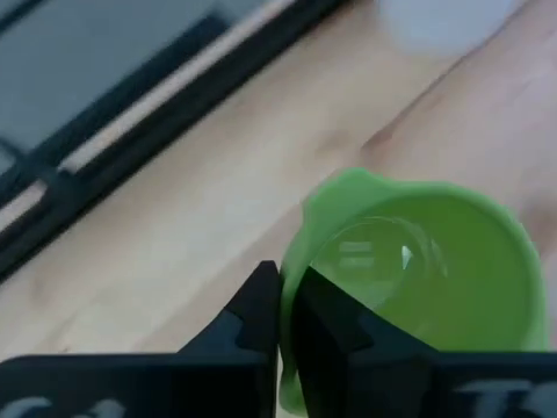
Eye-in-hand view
depth reading for the green measuring cup at pixel column 418, row 279 - 0.12m
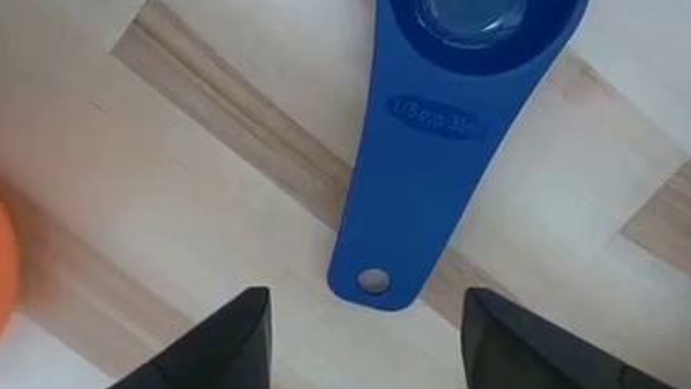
depth reading for the navy cup at pixel column 454, row 81 - 0.15m
